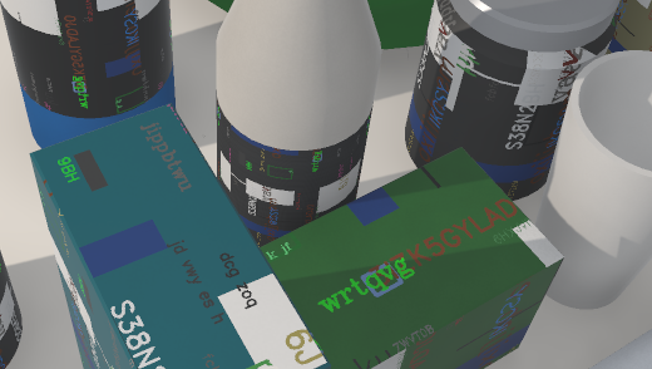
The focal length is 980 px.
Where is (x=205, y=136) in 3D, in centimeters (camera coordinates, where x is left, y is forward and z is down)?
(6.3, 50.4, -2.5)

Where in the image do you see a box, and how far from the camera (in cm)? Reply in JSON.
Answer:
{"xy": [413, 293], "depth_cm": 36.8}

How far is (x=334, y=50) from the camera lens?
32.8cm

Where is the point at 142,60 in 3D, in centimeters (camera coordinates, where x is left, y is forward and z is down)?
(8.3, 44.0, -5.6)

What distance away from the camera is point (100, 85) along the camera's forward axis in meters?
0.438

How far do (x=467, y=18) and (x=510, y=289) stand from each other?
0.116 m

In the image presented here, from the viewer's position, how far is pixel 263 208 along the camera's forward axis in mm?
386

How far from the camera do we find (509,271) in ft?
1.240

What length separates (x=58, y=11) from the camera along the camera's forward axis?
1.313ft

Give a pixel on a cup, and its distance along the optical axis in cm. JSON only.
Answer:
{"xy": [618, 196], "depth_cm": 38.3}

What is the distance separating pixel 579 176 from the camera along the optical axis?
0.392 meters

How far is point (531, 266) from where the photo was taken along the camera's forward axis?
1.247 feet

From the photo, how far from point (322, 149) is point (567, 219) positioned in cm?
11.9

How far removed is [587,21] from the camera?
1.320ft
